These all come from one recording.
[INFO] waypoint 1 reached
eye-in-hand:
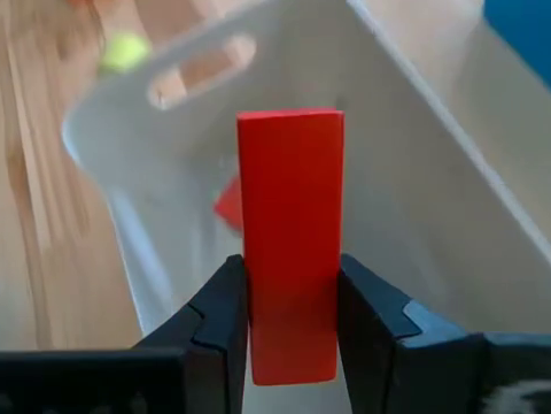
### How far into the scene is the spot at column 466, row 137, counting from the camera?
21.0 cm

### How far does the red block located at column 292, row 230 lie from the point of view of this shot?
8.9 cm

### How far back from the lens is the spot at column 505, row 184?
19.8 cm

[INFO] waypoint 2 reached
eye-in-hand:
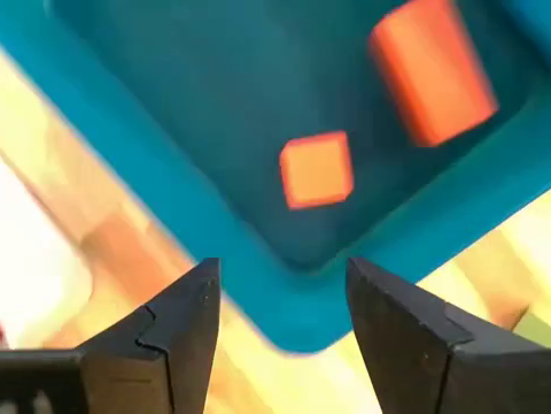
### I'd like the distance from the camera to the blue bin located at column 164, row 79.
21.2 cm

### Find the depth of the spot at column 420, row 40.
17.0 cm

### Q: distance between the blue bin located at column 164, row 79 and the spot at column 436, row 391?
20.3 cm

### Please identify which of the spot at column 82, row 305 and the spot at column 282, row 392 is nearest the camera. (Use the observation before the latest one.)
the spot at column 282, row 392

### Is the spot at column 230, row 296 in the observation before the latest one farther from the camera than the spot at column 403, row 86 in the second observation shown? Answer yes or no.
no

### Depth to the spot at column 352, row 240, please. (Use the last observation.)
22.4 cm

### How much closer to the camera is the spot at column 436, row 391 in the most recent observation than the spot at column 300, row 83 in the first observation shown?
14.4 cm

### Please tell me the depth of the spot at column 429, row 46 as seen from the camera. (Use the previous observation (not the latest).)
23.2 cm

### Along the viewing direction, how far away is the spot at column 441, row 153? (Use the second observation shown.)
20.9 cm

